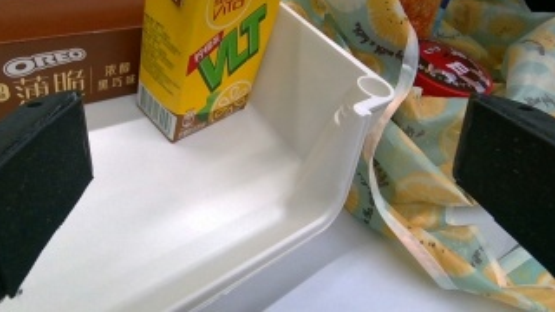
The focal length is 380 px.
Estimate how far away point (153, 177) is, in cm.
21.0
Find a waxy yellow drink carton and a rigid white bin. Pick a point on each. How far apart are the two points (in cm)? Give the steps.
Waxy yellow drink carton: pixel (215, 37), depth ≈ 19.9 cm
Rigid white bin: pixel (314, 156), depth ≈ 20.1 cm
Gap in the image plane ≈ 8.2 cm
Depth gap = 20.1 - 19.9 = 0.2 cm
Total distance = √(gap in the image plane² + depth gap²) = √(8.2² + 0.2²) = 8.2 cm
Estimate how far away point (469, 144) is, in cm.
8.7
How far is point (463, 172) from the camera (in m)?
0.09
